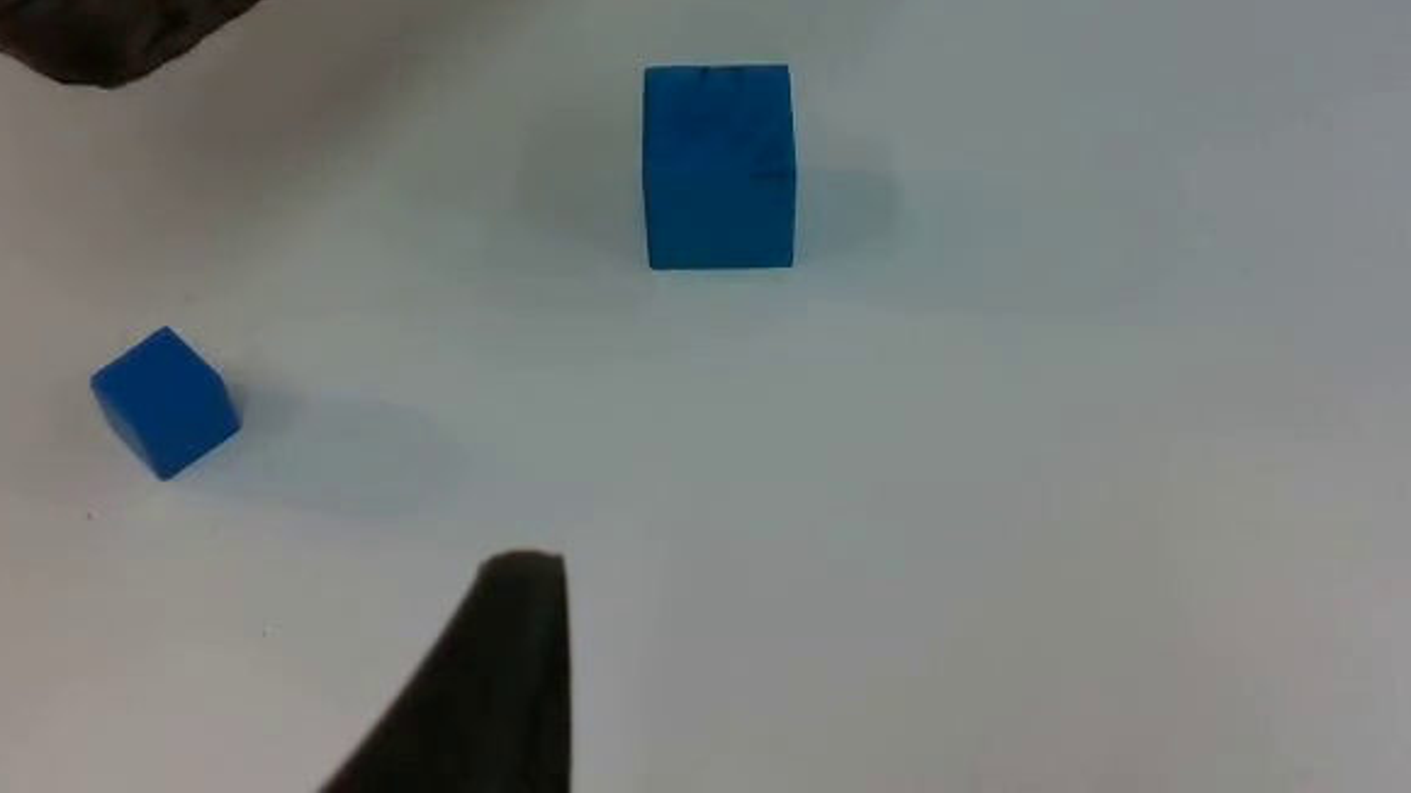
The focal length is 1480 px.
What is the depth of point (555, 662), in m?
0.102
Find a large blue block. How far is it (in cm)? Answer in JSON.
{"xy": [718, 169], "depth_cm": 46.8}
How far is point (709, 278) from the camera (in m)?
0.503
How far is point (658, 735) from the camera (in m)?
0.401
